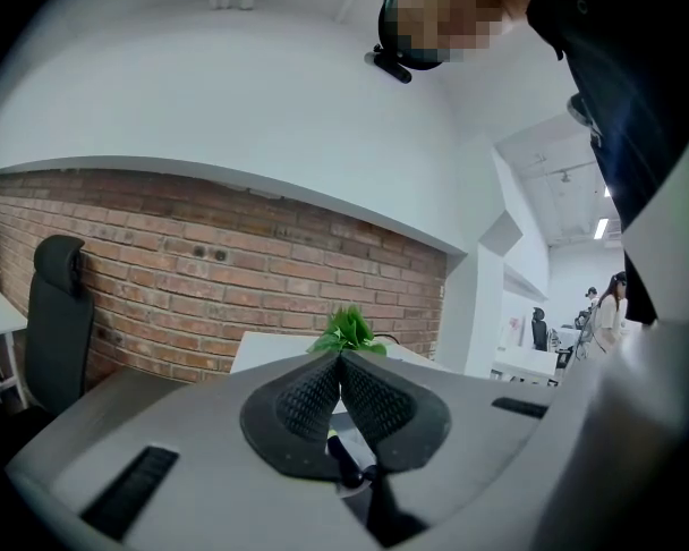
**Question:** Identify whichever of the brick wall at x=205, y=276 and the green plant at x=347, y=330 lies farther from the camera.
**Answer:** brick wall

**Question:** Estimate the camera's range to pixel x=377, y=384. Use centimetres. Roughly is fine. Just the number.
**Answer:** 7

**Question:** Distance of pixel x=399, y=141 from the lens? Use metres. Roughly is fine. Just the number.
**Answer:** 0.60

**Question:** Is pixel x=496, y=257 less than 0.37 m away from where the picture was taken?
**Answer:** No

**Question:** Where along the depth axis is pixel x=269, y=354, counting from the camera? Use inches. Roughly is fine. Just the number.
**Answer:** 12

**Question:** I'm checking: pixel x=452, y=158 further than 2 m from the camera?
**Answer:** No

